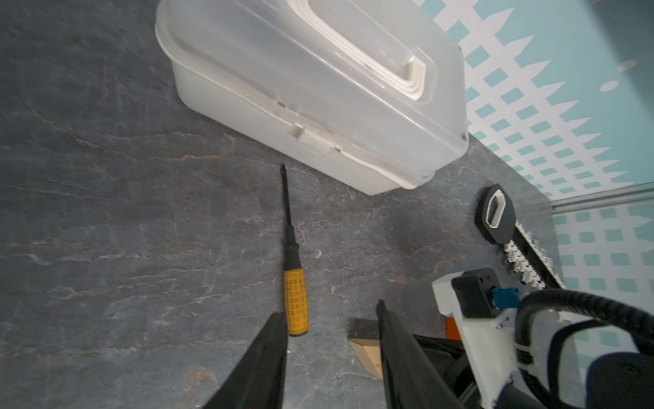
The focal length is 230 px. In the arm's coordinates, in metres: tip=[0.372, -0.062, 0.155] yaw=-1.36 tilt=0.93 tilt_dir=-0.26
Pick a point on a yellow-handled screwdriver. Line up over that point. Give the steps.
Yellow-handled screwdriver: pixel (296, 301)
Where the gripper would land: (251, 303)
Gap right in the picture ~ 0.036 m
Gap up in the picture ~ 0.001 m
Picture right, in the arm's axes = (cos(yaw), sin(yaw)) = (cos(-1.36), sin(-1.36)) = (0.209, -0.978)
Picture up, in the arm's axes = (-sin(yaw), cos(yaw)) = (0.978, 0.209)
Move = gap right * picture right + gap up * picture up = 0.036 * (0.209, -0.978) + 0.001 * (0.978, 0.209) = (0.009, -0.035) m
Goal = tip + move = (0.372, -0.062) + (0.009, -0.035) = (0.381, -0.097) m
Distance to move = sqrt(0.009**2 + (-0.035)**2) = 0.036 m
Lined up before the move (within 0.02 m)? 0.036 >= 0.02, so no
